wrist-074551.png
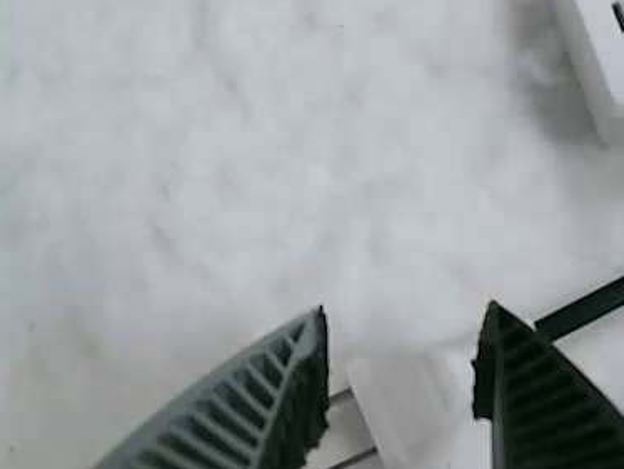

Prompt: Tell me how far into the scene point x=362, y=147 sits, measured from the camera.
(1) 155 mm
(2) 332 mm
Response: (1) 155 mm

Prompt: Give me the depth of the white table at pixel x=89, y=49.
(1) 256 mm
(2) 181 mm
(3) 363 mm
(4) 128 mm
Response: (2) 181 mm

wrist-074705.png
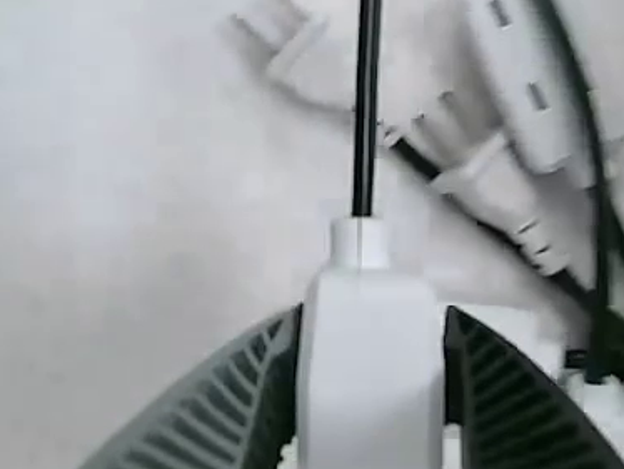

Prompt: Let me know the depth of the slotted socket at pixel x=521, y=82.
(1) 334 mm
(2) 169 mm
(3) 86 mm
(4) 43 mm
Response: (2) 169 mm

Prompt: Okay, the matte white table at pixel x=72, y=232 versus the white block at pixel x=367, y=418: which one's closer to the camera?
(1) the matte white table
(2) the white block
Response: (2) the white block

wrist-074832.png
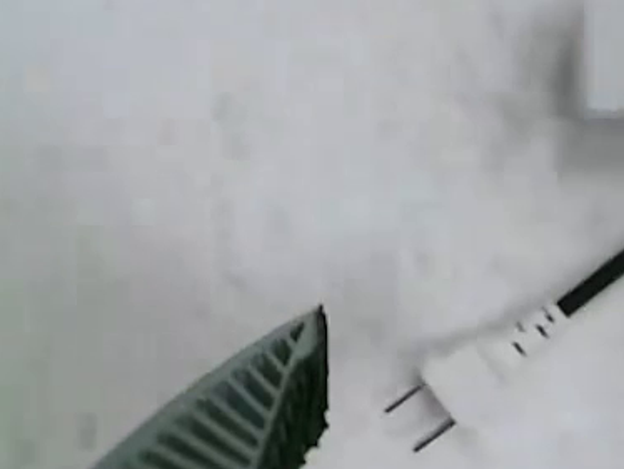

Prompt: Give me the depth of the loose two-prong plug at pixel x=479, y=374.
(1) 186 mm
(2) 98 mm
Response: (1) 186 mm

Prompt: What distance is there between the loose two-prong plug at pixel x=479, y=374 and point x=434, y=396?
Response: 13 mm

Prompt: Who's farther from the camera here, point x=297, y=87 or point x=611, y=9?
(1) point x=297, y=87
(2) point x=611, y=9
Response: (1) point x=297, y=87

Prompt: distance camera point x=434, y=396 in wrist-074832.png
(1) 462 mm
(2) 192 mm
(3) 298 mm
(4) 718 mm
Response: (2) 192 mm

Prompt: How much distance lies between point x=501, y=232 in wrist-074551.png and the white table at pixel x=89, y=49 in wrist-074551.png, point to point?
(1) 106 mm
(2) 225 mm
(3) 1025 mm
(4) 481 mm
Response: (1) 106 mm

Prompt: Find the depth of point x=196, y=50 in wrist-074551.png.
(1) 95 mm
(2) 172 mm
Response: (2) 172 mm

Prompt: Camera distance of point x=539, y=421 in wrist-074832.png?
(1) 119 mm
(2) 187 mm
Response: (2) 187 mm

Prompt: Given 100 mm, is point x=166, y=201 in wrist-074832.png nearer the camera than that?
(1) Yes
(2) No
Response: (2) No

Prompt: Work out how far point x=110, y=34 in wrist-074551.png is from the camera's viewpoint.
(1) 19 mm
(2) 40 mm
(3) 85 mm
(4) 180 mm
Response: (4) 180 mm

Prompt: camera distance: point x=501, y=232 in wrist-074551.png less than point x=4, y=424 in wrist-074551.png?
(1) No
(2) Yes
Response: (2) Yes

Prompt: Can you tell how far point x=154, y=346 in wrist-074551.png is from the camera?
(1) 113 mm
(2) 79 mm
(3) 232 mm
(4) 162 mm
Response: (4) 162 mm

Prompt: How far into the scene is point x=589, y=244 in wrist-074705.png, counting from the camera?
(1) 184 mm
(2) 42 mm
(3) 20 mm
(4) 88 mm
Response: (1) 184 mm

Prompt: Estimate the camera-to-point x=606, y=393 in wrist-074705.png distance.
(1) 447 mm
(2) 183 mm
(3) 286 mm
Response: (2) 183 mm

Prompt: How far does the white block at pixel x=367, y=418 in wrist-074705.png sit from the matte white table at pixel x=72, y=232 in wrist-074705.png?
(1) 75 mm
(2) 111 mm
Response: (2) 111 mm

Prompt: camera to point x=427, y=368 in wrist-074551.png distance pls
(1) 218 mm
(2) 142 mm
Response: (2) 142 mm

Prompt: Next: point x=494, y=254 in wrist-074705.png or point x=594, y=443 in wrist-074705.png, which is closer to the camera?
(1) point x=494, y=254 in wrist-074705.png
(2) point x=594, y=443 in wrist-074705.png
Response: (2) point x=594, y=443 in wrist-074705.png

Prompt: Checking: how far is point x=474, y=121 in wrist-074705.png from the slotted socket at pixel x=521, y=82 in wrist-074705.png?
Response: 17 mm

